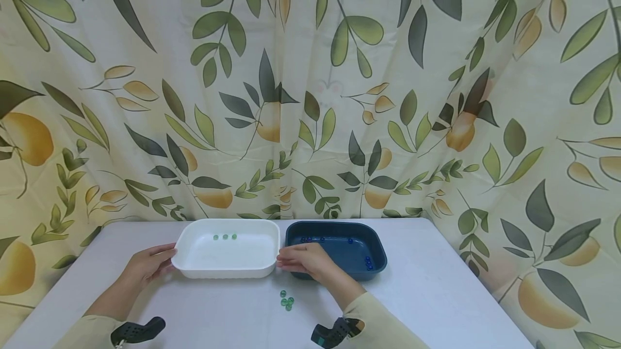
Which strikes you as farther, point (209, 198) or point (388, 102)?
point (209, 198)

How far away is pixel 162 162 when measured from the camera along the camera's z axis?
59.0 centimetres

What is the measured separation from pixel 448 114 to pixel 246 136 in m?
0.51

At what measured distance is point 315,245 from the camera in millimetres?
493

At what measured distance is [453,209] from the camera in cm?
66.6

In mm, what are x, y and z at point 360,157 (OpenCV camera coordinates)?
(152, -48, 593)

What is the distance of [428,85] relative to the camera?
52.0 cm

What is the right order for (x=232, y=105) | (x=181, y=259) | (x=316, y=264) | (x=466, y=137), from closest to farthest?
(x=316, y=264), (x=232, y=105), (x=181, y=259), (x=466, y=137)

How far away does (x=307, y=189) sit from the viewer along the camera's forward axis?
26.53 inches

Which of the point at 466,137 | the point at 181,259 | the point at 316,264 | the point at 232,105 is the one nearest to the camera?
the point at 316,264

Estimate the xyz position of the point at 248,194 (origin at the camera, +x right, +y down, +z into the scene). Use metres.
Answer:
(-0.143, 0.059, 0.645)

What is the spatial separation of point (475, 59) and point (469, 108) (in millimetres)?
127

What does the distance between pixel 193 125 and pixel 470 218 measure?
74.3 cm

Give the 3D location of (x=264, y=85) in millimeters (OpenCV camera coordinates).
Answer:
(-77, -211, 495)

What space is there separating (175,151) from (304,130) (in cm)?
31.7

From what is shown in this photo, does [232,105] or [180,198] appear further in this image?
[180,198]

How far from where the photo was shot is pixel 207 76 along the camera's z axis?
442 mm

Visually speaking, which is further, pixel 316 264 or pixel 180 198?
pixel 180 198

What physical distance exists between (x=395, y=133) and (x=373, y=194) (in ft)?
0.71

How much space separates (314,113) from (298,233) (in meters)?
0.36

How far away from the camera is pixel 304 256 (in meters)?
0.45

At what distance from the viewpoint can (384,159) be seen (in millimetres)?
638

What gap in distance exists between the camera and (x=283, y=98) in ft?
1.59
